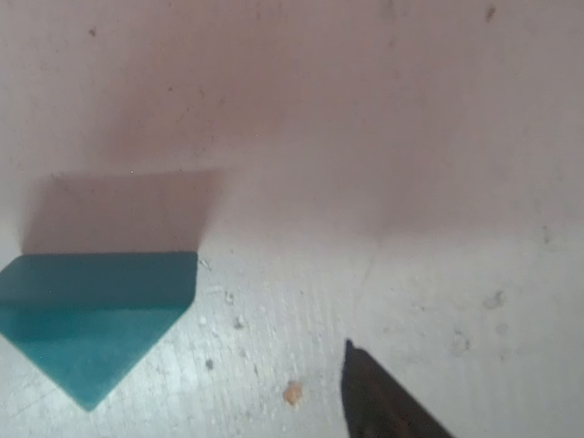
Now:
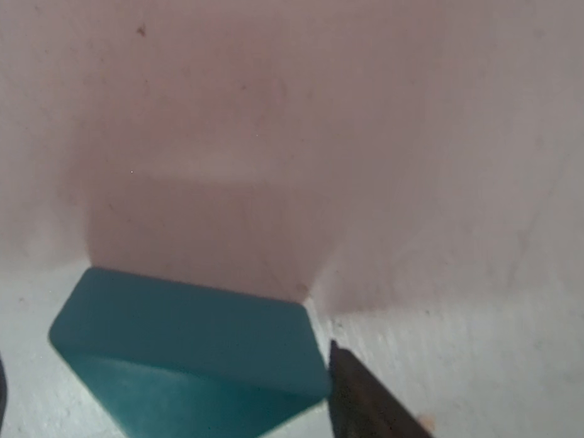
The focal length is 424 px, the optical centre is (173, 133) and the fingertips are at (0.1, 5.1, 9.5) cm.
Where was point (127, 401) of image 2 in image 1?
[41, 343]
